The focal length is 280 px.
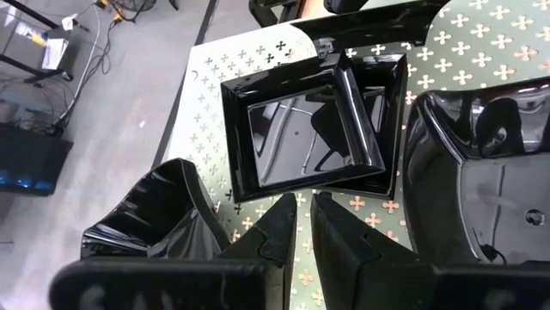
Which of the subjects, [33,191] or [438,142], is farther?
[33,191]

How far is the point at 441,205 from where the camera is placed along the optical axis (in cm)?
11.0

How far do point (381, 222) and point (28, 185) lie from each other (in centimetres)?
286.8

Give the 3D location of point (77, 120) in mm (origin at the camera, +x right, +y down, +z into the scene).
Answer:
(-1715, -323, 2364)

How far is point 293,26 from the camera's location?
201 mm

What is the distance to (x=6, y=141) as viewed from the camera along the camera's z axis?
2052 mm

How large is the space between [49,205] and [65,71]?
1.273m

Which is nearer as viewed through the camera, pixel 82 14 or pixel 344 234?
pixel 344 234

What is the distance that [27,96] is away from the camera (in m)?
2.440

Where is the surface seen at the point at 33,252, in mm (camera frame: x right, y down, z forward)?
(-1821, 708, 2057)

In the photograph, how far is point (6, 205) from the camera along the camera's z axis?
247.1cm

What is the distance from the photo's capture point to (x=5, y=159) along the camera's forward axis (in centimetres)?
206.2

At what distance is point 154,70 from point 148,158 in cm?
68.8

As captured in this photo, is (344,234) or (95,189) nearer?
(344,234)

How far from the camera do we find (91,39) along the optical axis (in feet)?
8.459

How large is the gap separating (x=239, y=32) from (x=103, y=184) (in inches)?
55.25

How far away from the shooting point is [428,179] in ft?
0.374
